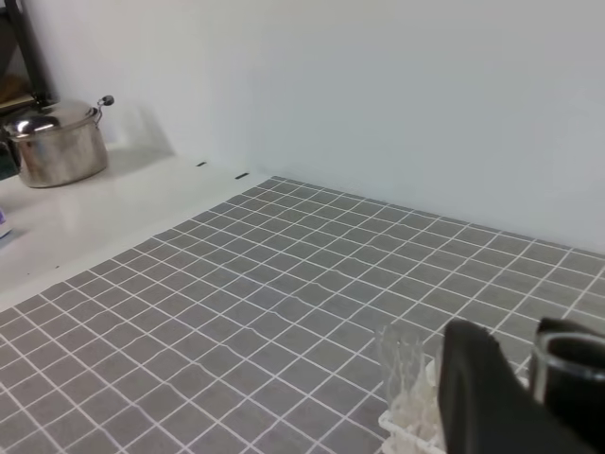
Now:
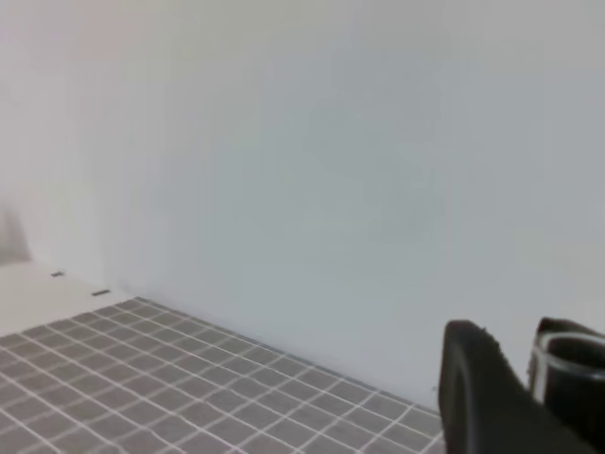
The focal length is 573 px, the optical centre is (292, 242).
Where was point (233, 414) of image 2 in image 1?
[379, 265]
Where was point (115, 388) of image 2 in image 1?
[280, 254]
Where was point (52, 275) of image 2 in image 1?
[197, 166]
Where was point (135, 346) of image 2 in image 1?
[285, 219]
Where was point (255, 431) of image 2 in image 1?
[399, 276]
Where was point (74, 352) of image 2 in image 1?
[238, 229]
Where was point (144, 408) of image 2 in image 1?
[307, 267]
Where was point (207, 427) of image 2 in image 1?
[360, 277]
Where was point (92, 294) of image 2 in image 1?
[235, 178]
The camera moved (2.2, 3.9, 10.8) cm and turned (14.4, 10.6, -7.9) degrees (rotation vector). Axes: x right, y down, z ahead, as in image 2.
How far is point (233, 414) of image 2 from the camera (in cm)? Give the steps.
Match in image 1: (379, 265)
Lens distortion: small
Corrected for the turn = (379, 265) rotated by (-14.4, -10.6, 7.9) degrees = (259, 418)
Disparity in x = 259 - 233 = 26 px
Pixels from centre = 259 - 292 = -33 px
Depth = (focal length × move right - pixels from centre × move ahead) / disparity = (573 × 2.2 - (-33) × 10.8) / 26 = (1260.6 - (-356.4)) / 26 = 1617 / 26 = 62.2 cm
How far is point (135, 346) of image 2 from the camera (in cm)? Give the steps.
Match in image 1: (285, 219)
Lens distortion: small
Corrected for the turn = (285, 219) rotated by (-14.4, -10.6, 7.9) degrees = (169, 357)
Disparity in x = 169 - 135 = 34 px
Pixels from centre = 169 - 292 = -123 px
Depth = (focal length × move right - pixels from centre × move ahead) / disparity = (573 × 2.2 - (-123) × 10.8) / 34 = (1260.6 - (-1328.4)) / 34 = 2589 / 34 = 76.1 cm
